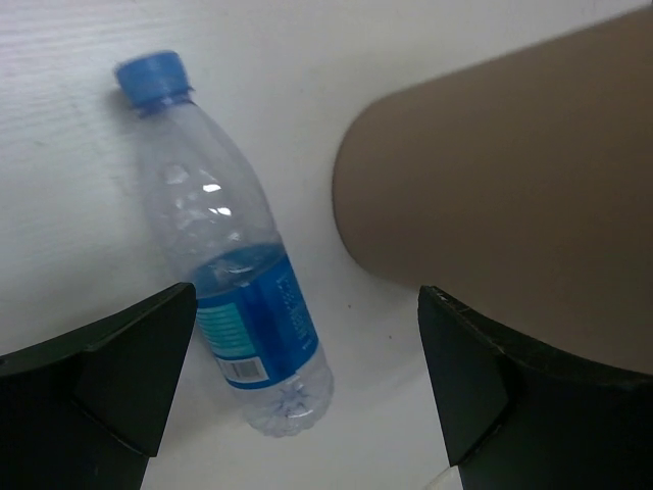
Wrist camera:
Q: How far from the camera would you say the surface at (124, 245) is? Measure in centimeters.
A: 22.8 cm.
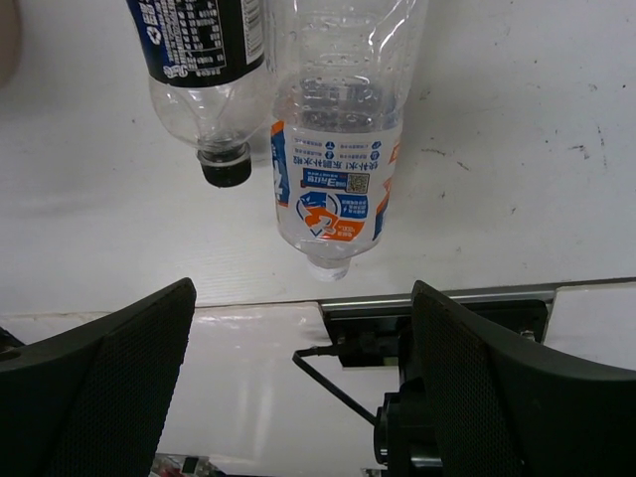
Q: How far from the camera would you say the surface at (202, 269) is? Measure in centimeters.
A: 36.2 cm.
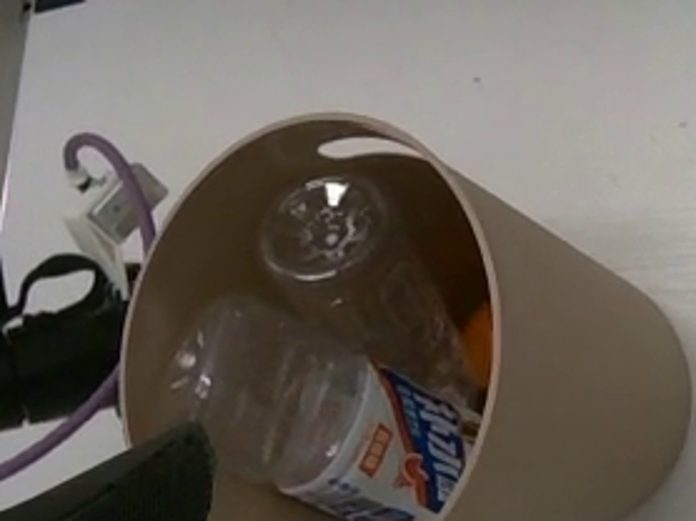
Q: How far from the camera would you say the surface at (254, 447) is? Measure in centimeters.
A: 43.0 cm.
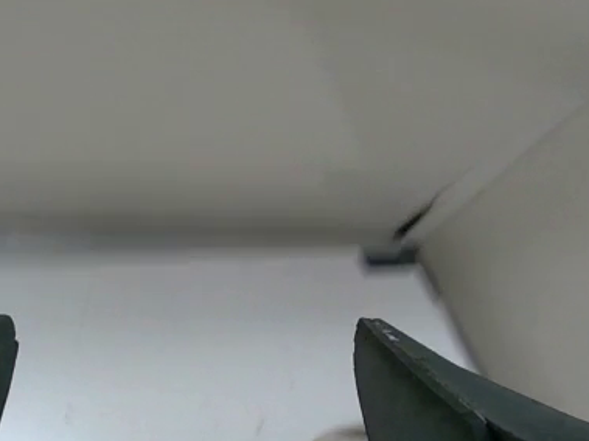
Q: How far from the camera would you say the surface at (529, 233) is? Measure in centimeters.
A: 93.9 cm.
